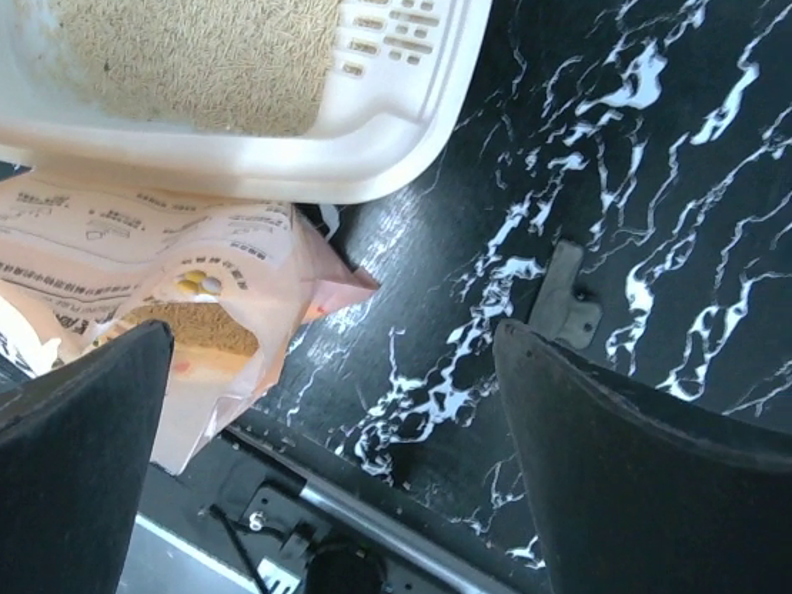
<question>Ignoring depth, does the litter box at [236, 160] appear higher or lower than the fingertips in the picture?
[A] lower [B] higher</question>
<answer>[B]</answer>
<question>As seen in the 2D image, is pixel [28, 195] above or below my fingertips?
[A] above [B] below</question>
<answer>[A]</answer>
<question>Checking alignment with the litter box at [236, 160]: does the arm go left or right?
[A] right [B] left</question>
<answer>[B]</answer>
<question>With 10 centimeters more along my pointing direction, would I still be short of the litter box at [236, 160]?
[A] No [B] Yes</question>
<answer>[B]</answer>
